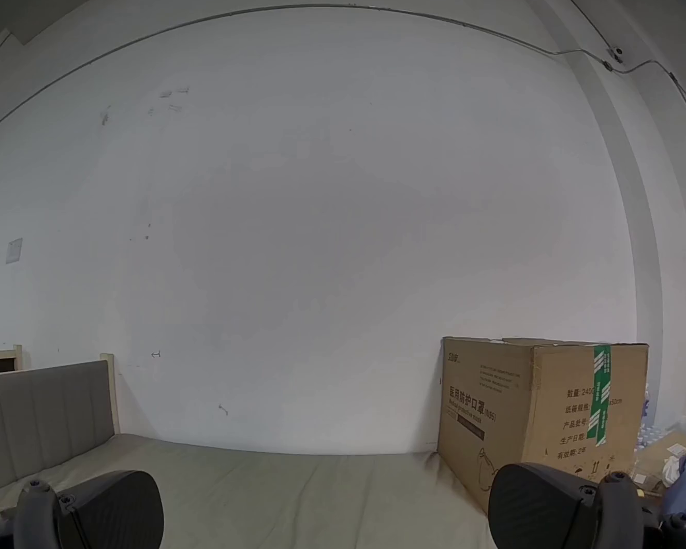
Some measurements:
Between the spot at pixel x=248, y=273 and the spot at pixel x=177, y=498, the one more in the foreground is the spot at pixel x=177, y=498.
Along the camera's viewing axis, the spot at pixel x=572, y=185 is 52.2 inches out.
The nearer to the camera, of the spot at pixel x=231, y=450 and the spot at pixel x=558, y=254, is the spot at pixel x=231, y=450.
In camera coordinates, the spot at pixel x=221, y=446 has a depth of 40.9 inches.
Measured from the camera, the spot at pixel x=274, y=291 is 46.2 inches away.
